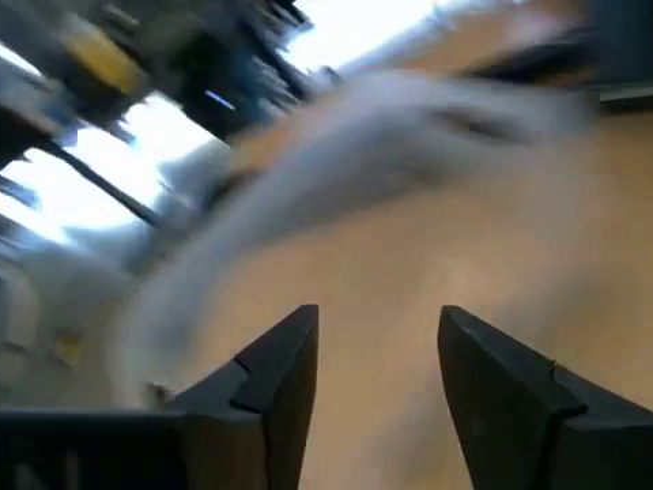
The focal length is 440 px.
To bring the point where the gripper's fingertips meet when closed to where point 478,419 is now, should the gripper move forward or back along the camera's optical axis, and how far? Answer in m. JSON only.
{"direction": "back", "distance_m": 0.028}

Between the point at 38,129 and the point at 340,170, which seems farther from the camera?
the point at 38,129

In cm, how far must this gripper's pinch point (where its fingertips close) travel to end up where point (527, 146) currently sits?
9.9

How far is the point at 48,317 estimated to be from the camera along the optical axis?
9.099 feet

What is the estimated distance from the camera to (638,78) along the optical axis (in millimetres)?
201

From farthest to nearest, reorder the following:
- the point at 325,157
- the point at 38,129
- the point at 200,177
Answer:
the point at 200,177 > the point at 38,129 > the point at 325,157

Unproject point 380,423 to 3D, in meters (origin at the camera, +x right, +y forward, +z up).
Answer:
(0.025, 0.200, -0.082)

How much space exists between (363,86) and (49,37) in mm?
3257

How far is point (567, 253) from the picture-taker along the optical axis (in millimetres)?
194

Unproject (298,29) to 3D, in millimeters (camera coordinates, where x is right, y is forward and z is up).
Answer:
(-139, 2232, 1089)

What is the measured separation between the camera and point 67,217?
3403 mm

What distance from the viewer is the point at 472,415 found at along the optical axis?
3.26 inches

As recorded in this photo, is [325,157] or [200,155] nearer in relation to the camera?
[325,157]

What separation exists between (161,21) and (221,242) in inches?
56.18

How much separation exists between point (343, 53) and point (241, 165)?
7.092 feet

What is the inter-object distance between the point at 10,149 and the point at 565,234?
7.272ft

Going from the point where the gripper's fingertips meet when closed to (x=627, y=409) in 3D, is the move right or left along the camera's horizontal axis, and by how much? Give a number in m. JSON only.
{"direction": "right", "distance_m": 0.027}

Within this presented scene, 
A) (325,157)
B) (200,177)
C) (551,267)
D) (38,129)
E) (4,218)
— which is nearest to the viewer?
(551,267)

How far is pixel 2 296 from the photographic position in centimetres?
324.9

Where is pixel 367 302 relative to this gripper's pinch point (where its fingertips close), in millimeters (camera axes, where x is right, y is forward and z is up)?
(9, 137, -12)

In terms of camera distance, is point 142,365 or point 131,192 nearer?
point 142,365

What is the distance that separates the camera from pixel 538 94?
24.5cm

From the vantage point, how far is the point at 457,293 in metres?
0.215

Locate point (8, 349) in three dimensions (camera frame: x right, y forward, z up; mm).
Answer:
(-1988, 2800, -653)

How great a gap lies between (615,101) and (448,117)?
0.082m

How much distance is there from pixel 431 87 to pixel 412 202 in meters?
0.086

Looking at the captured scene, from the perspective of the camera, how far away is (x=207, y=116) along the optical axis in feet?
7.336
